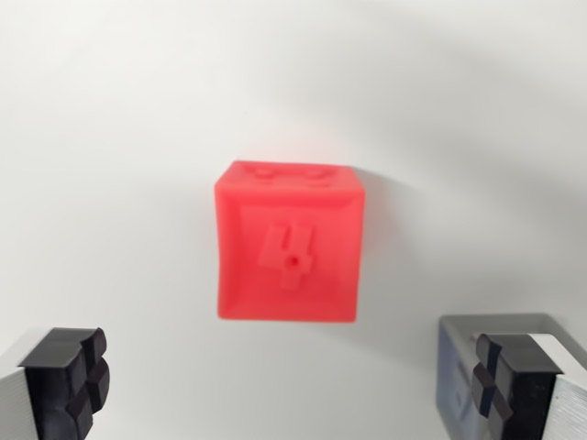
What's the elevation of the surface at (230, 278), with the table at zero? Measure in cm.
5.0

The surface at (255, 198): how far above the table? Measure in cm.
4.9

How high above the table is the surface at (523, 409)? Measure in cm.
13.4

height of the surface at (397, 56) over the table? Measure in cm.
0.0

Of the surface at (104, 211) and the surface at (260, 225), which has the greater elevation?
surface at (260, 225)

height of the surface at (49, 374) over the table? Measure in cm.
13.4

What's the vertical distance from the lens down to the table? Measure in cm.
21.1

